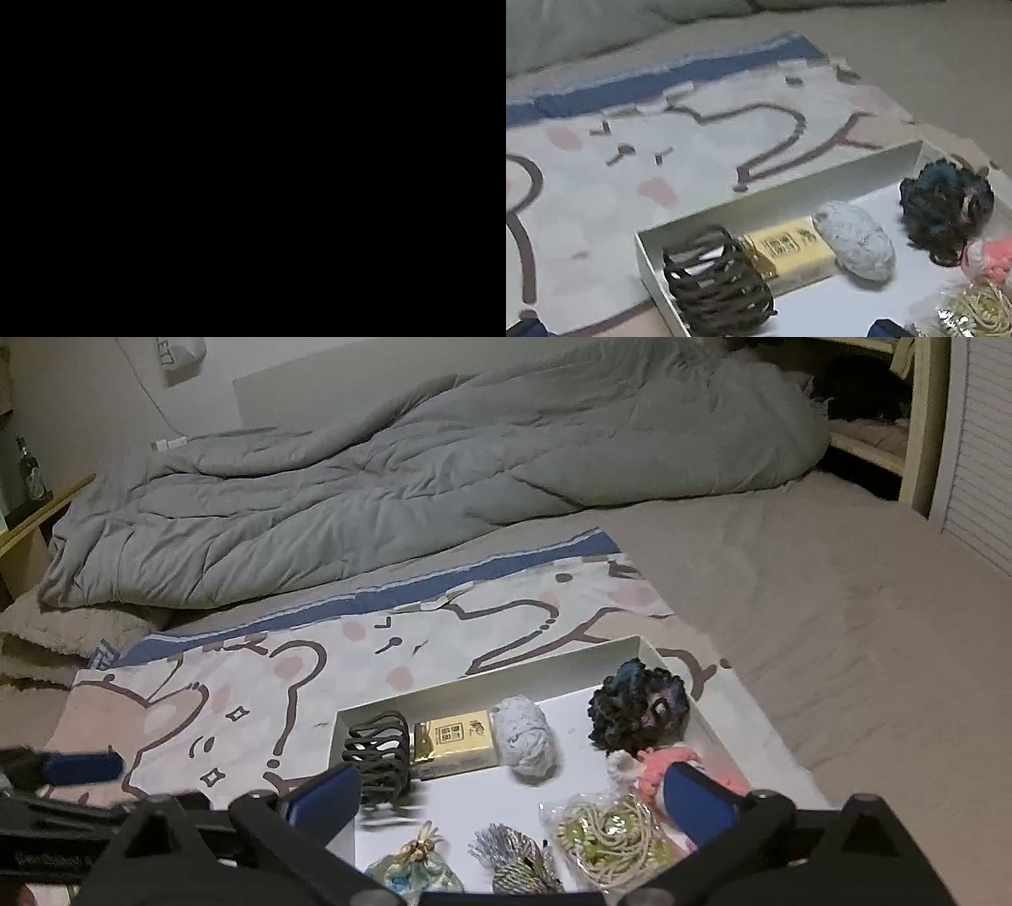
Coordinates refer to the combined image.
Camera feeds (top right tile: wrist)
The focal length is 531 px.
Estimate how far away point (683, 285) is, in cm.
37.1
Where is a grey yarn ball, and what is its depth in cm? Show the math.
Position in the image: (855, 252)
Endpoints: (831, 202), (885, 284)
Span in the image = √((885 - 831)² + (284 - 202)²) = 98 px
Actual span ≈ 8.3 cm
Depth = focal length · actual span / span in the image = 531 · 8.3 / 98 = 45.0 cm
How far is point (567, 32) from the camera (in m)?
0.73
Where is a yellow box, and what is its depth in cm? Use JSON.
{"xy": [790, 255], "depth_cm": 41.7}
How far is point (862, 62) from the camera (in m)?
0.76
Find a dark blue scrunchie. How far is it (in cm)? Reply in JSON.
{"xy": [945, 200], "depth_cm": 43.2}
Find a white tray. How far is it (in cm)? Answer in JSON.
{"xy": [766, 206], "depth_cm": 45.4}
